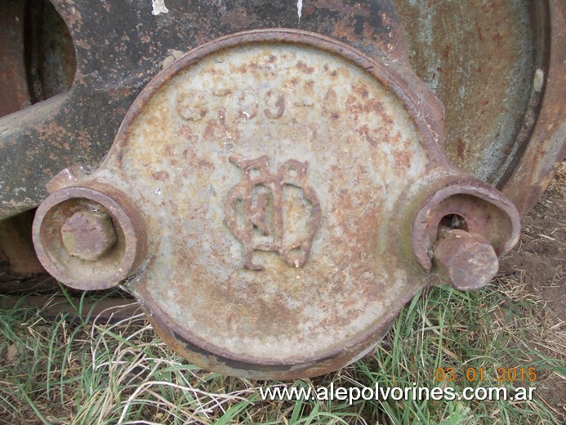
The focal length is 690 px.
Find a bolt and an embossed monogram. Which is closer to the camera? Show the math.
Bolt: at (465, 259), depth ≈ 45.7 cm
Embossed monogram: at (273, 211), depth ≈ 50.4 cm
Depths: 45.7 < 50.4
Closer to the camera: bolt
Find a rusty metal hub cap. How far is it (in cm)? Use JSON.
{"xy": [287, 203], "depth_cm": 50.6}
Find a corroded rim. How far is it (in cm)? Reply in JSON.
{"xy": [78, 266], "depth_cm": 50.2}
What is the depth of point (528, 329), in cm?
73.9
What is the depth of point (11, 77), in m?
0.681
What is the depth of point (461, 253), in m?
0.458
